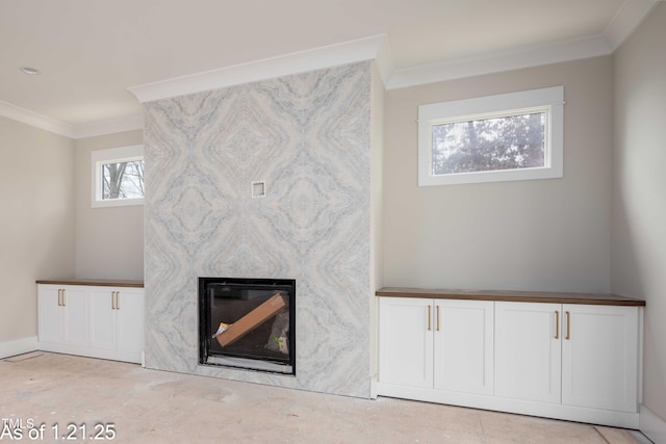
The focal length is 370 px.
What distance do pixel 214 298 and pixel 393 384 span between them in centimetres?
172

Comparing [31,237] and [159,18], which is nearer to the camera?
[159,18]

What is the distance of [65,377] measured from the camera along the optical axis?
335 cm

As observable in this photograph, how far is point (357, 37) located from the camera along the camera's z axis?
8.99 ft

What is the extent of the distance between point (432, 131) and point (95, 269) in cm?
441

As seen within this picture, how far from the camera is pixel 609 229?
9.17 feet

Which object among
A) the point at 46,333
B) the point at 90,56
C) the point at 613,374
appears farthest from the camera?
the point at 46,333

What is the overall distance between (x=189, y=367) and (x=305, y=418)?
4.68 ft

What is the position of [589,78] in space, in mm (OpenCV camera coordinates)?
(1989, -1114, 2840)

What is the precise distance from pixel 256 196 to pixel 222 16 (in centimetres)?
138

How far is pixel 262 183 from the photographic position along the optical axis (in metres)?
3.20

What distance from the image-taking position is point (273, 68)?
3.12 metres

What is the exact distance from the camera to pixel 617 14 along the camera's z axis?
2445 millimetres

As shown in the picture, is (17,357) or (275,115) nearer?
(275,115)

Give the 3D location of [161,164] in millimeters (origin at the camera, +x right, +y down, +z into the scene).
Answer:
(-1675, -560, 3584)

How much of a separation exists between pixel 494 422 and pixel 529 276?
115 cm

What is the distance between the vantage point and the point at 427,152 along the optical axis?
326 cm

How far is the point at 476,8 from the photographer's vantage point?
7.88 feet

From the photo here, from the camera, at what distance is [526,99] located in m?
2.97

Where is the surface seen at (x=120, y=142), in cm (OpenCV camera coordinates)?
(-267, -99, 459)

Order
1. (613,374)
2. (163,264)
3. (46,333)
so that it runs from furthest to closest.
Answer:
1. (46,333)
2. (163,264)
3. (613,374)

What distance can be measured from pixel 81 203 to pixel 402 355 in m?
4.47

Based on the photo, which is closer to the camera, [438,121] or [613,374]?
[613,374]
